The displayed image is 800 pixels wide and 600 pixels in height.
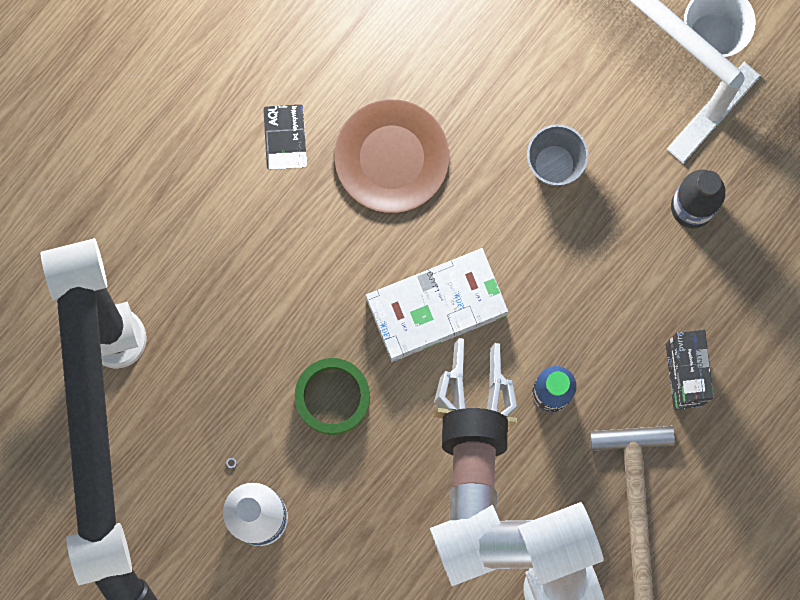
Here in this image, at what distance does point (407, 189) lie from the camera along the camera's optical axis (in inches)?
165.38

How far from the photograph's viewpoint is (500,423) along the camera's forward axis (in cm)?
385.3

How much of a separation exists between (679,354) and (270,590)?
0.635 meters

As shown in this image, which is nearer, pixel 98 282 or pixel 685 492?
pixel 98 282

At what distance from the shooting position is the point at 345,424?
13.540ft

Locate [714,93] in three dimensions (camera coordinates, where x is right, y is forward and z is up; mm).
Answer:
(413, 4090, 271)

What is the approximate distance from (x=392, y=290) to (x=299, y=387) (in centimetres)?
17.8

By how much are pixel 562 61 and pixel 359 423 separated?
56.3 centimetres

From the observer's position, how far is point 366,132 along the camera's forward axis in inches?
165.72

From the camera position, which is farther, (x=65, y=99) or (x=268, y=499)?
(x=65, y=99)

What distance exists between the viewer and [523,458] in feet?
13.681

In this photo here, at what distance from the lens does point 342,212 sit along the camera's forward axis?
165.53 inches

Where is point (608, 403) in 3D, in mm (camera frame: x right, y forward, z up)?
(280, 4177, -139)

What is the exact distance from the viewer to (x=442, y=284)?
4134 mm

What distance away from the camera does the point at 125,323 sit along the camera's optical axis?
4040 millimetres

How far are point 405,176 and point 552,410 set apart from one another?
0.376m

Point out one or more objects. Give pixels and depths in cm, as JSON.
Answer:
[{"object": "box", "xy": [437, 305], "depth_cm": 413.1}]
